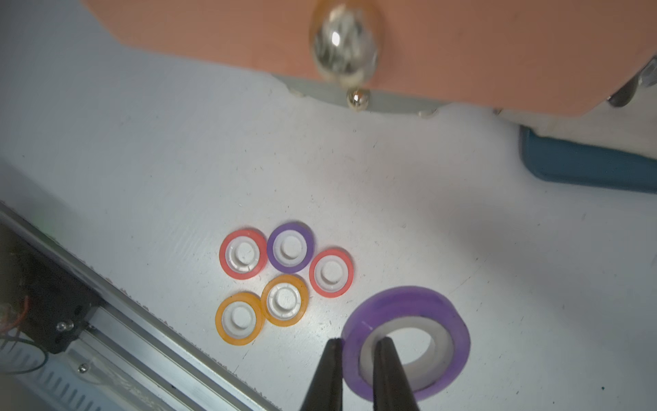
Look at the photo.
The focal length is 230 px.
Question: Depth reading at the spot at pixel (89, 188)?
Options: 27.2cm | 58.1cm
Answer: 27.2cm

Question: Depth reading at the spot at pixel (599, 380)?
Options: 13.7cm | 26.8cm
Answer: 26.8cm

Question: Depth reading at the spot at pixel (379, 234)?
Options: 49.0cm | 27.4cm
Answer: 27.4cm

Question: Depth reading at the spot at pixel (376, 114)?
Options: 27.9cm | 7.1cm | 14.1cm | 3.6cm
Answer: 27.9cm

Question: Depth reading at the spot at pixel (451, 366)?
Options: 4.3cm | 19.6cm | 9.2cm | 41.6cm
Answer: 9.2cm

